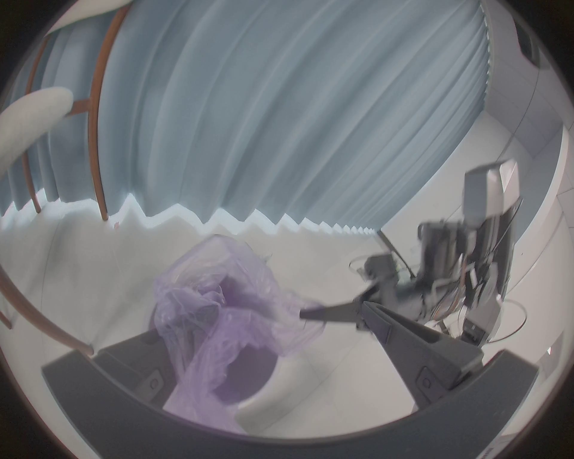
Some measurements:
Prompt: What's the distance to point [185, 121] from the camera position? No need to be exact. Tell me briefly.
Response: The distance from the camera to point [185, 121] is 33 cm.

Prompt: Guess how far point [195, 182] is from the lens. No need to be exact. Tell me briefly.
Response: The distance between the lens and point [195, 182] is 49 cm.

Prompt: How far is point [185, 121] to point [326, 272]? No need to be exact. Answer in a sentence.
Response: In the real scene, point [185, 121] and point [326, 272] are separated by 91 cm, point to point.

Prompt: In the actual world, point [195, 165] is how far from point [424, 208]? No need to be exact. Answer in a sentence.
Response: Point [424, 208] lies at a distance from point [195, 165] of about 254 cm.

Prompt: distance camera point [326, 272]
No need to be exact. Tell me briefly.
Response: The depth at point [326, 272] is 86 cm.

